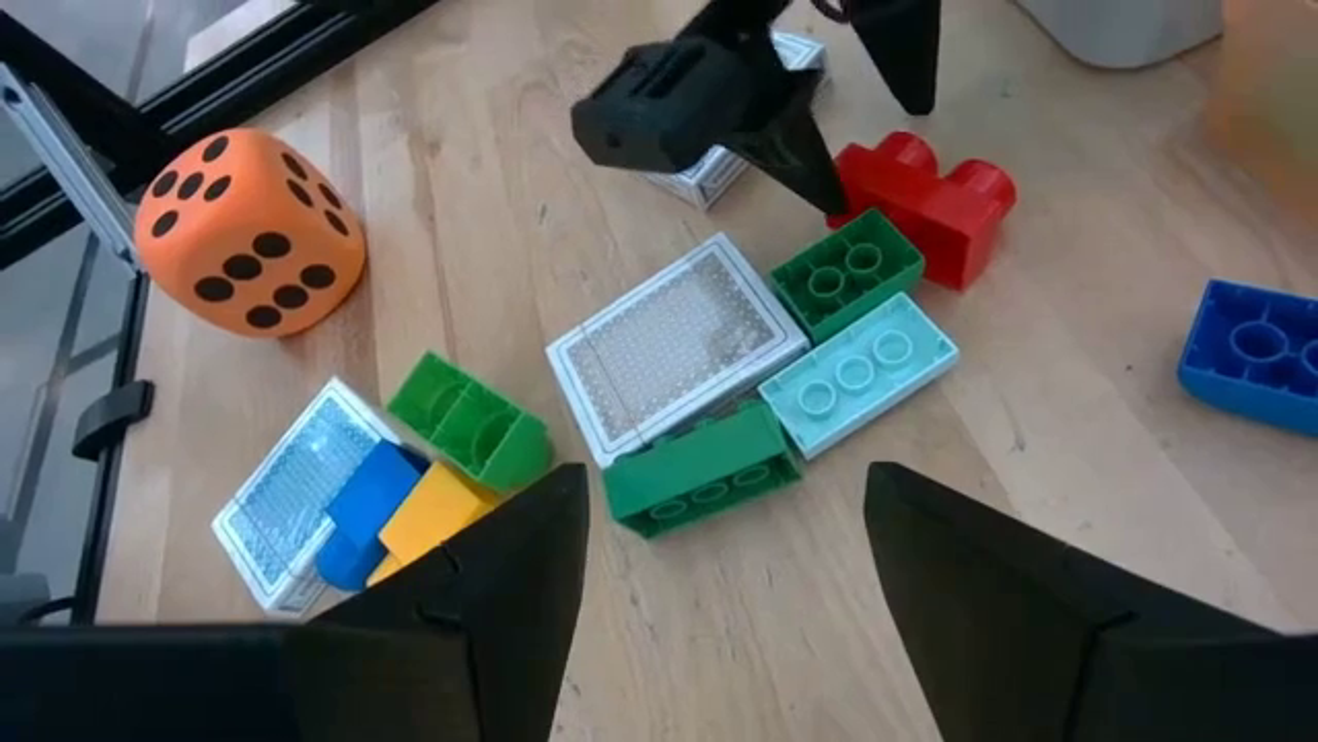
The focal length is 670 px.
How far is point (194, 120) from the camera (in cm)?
50.2
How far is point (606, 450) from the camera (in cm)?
25.1
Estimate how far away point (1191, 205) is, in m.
0.230
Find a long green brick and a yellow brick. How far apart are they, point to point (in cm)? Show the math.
Long green brick: pixel (715, 466), depth ≈ 21.9 cm
Yellow brick: pixel (445, 503), depth ≈ 25.2 cm
Offset in the image plane ≈ 10.2 cm
Depth offset = 25.2 − 21.9 = 3.3 cm
Total distance = √(offset in the image plane² + depth offset²) = √(10.2² + 3.3²) = 10.7 cm
